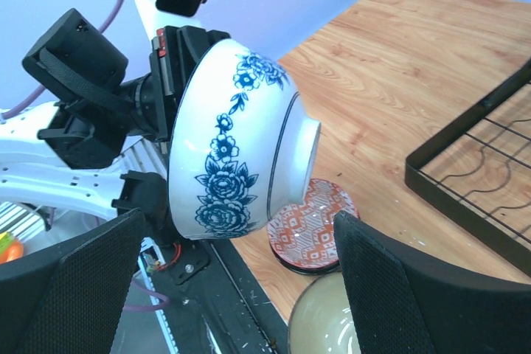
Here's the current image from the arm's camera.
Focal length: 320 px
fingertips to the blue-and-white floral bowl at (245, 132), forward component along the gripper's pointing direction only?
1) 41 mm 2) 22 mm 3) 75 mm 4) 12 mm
2
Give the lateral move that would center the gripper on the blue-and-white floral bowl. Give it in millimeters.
Right 4 mm
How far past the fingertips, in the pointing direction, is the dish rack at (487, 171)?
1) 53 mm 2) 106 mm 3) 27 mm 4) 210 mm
4
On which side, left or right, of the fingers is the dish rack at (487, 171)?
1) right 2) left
1
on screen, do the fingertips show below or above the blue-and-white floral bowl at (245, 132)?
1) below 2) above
1
